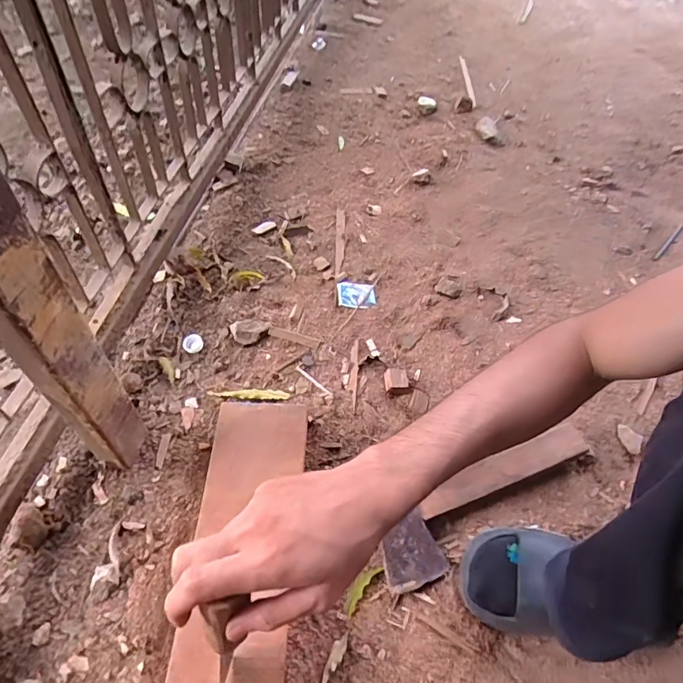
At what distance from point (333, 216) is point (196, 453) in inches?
21.54

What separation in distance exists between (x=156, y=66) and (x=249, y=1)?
45.4 cm

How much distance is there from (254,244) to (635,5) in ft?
6.045

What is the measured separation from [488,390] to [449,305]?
1.539 ft

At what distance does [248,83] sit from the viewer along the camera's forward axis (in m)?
1.060

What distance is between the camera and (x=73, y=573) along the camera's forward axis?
53.6 centimetres

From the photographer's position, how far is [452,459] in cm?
33.3

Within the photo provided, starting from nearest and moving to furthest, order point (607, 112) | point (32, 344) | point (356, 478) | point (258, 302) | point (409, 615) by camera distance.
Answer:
point (356, 478)
point (32, 344)
point (409, 615)
point (258, 302)
point (607, 112)

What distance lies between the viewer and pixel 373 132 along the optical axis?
3.721 ft

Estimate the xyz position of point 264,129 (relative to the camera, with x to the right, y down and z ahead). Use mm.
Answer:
(-190, -523, 1129)

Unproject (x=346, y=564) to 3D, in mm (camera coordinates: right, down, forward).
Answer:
(3, 142, 293)

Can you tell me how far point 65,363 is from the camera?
420 mm

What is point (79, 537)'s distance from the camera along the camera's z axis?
1.818 feet

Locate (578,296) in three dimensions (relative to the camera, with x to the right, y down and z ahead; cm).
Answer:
(45.1, -8.7, 87.2)

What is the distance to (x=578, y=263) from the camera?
91.9 cm

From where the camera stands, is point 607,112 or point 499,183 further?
point 607,112

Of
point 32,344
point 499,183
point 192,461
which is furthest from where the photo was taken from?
point 499,183

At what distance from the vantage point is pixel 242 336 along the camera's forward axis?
2.431 ft

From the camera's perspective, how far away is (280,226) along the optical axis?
919 mm

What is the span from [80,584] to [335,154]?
37.36 inches

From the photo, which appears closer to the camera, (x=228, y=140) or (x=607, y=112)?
(x=228, y=140)

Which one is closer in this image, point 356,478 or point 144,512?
point 356,478

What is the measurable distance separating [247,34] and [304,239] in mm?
503
